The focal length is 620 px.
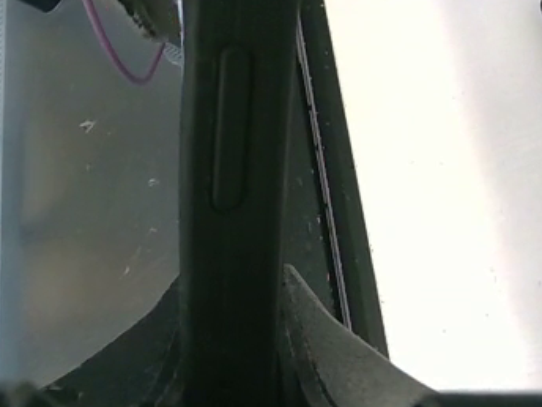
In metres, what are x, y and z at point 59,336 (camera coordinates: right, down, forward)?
(-0.222, 0.139, 0.632)

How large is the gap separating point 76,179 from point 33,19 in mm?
271

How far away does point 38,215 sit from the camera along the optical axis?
0.70 meters

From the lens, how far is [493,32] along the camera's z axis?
0.41m

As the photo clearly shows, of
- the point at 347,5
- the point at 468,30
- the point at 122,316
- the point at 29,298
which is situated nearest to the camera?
the point at 468,30

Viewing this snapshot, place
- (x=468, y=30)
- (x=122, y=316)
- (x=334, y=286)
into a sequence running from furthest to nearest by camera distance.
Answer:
(x=122, y=316) → (x=334, y=286) → (x=468, y=30)

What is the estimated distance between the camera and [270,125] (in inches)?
2.67

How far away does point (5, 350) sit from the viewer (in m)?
0.69

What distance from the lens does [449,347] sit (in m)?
0.39

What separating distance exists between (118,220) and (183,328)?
0.55 metres

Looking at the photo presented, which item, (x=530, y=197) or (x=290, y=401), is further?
(x=530, y=197)

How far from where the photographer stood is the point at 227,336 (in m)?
0.07

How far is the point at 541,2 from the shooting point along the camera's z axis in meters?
0.39

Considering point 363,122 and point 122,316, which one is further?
point 122,316

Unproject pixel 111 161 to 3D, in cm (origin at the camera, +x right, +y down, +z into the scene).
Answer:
(-16.8, -4.4, 63.5)

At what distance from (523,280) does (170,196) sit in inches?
12.57

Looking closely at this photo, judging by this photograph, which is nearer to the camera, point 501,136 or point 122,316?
point 501,136

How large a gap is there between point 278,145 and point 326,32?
17.81 inches

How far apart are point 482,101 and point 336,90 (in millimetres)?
119

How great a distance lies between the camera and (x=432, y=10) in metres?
0.44

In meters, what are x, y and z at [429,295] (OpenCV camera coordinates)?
(0.102, 0.060, 0.401)

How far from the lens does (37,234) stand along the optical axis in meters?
0.69

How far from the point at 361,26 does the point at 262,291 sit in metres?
0.43
